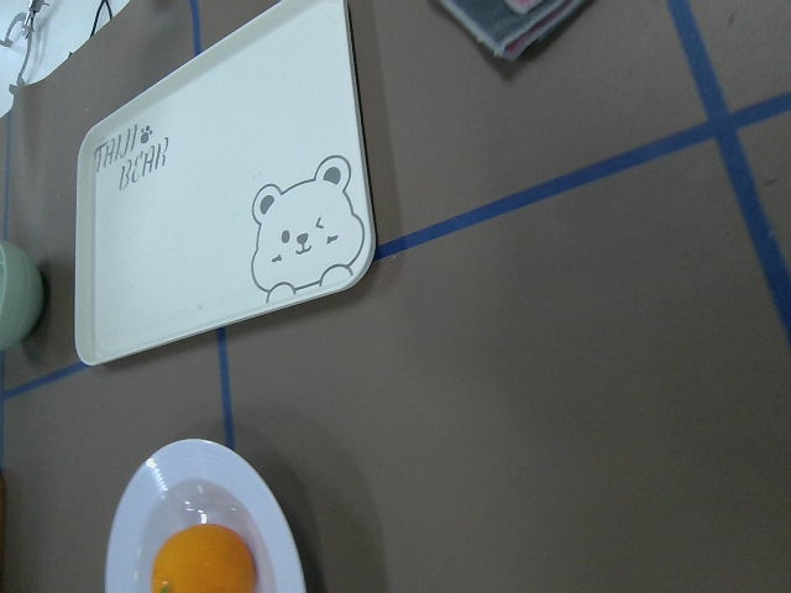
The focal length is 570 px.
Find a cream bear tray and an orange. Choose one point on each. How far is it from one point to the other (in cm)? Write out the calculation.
Cream bear tray: pixel (224, 200), depth ~ 50.3 cm
Orange: pixel (204, 559), depth ~ 39.0 cm
Difference in the image plane ~ 26.5 cm
Depth difference = 50.3 - 39.0 = 11.3 cm
Distance = sqrt(difference in the image plane**2 + depth difference**2) = sqrt(26.5**2 + 11.3**2) = 28.8 cm
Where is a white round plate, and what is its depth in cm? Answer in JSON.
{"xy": [193, 482], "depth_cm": 43.9}
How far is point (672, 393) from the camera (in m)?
0.291
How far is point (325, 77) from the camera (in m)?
0.454
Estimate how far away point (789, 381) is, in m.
0.265
